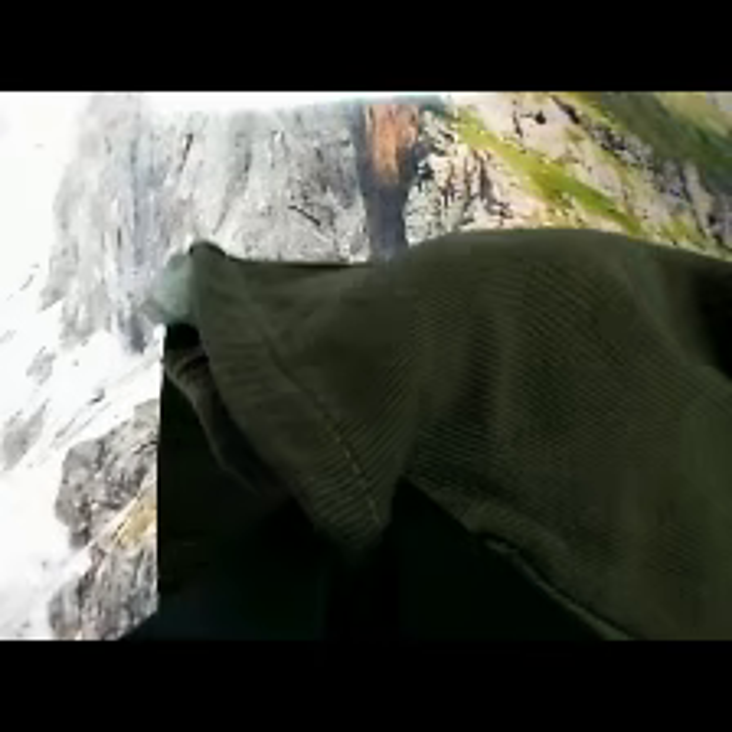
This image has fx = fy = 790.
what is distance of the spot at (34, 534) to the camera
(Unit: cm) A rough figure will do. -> Somewhere near 36 centimetres.
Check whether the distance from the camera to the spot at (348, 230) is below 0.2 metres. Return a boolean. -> false
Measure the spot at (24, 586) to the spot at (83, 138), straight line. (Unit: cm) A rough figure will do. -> 20 centimetres or so.
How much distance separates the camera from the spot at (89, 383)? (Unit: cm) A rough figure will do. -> It's 36 centimetres away.
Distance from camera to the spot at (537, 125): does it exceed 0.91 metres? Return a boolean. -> false
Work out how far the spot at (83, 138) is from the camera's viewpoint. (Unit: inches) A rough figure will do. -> The spot at (83, 138) sits about 14 inches away.
